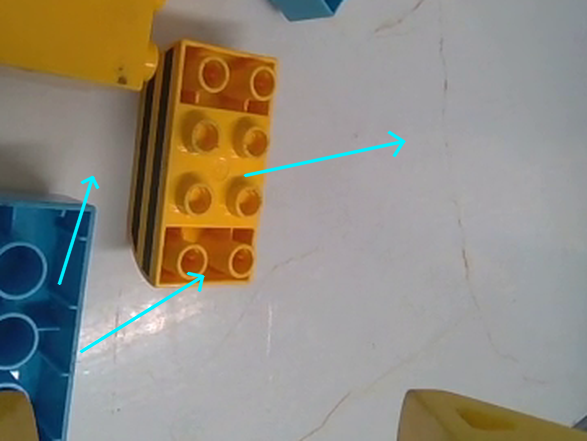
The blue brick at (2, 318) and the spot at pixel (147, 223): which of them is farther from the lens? The spot at pixel (147, 223).
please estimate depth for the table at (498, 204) 29.3 centimetres.
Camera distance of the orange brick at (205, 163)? 16.5 centimetres.
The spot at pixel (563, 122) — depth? 31.7 centimetres.
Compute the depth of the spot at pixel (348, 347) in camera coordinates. 24.4 centimetres.
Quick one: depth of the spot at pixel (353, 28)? 21.8 centimetres.
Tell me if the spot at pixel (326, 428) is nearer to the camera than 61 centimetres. Yes.
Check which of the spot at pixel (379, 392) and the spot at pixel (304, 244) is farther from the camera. The spot at pixel (379, 392).
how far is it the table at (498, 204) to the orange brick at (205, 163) 16.9 centimetres.
